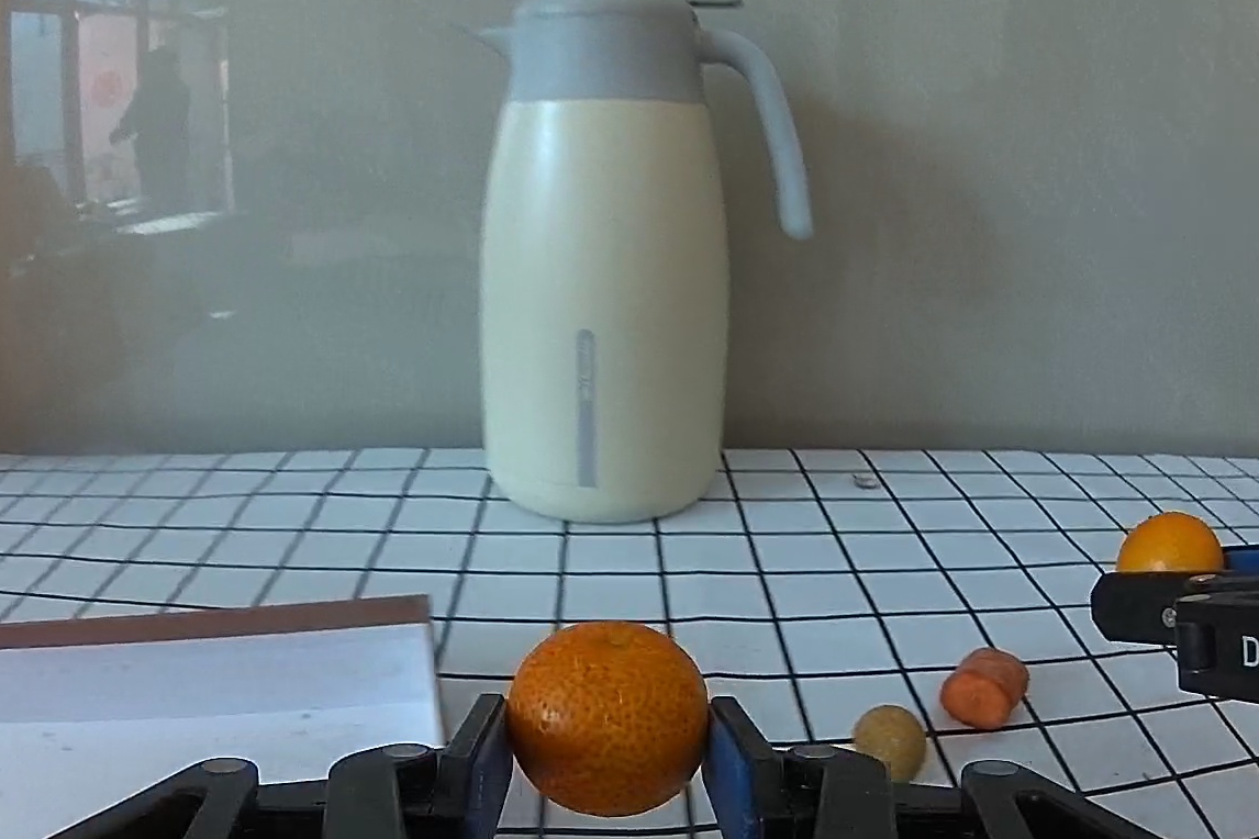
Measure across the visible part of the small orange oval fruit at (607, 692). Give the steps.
Physical size ≈ 3.4 cm
Edge pixels: (607, 622), (607, 816)
Size in pixels = 816 - 622 = 194 px
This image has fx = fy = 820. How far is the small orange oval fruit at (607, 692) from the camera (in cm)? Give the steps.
Distance from the camera = focal length · physical size / size in pixels = 820 · 3.4 / 194 = 14.4 cm
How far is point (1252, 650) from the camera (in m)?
0.116
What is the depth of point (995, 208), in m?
0.477
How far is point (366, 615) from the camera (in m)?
0.277
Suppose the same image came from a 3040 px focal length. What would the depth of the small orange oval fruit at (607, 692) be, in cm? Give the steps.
Distance from the camera = focal length · physical size / size in pixels = 3040 · 3.4 / 194 = 53.3 cm
